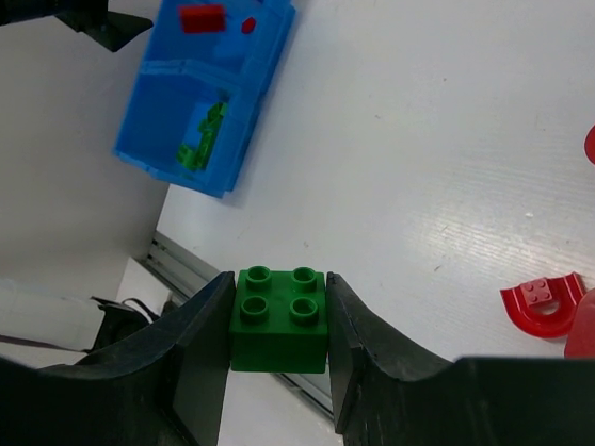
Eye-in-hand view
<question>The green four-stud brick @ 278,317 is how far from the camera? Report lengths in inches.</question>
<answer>5.2 in</answer>
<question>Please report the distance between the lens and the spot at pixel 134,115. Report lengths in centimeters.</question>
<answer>69.2 cm</answer>
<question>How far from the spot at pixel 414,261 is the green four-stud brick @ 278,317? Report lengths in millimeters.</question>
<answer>267 mm</answer>
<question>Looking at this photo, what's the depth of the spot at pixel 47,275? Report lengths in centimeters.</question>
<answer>72.2 cm</answer>
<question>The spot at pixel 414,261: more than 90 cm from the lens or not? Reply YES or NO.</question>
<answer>NO</answer>
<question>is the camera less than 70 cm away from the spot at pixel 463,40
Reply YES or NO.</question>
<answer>YES</answer>
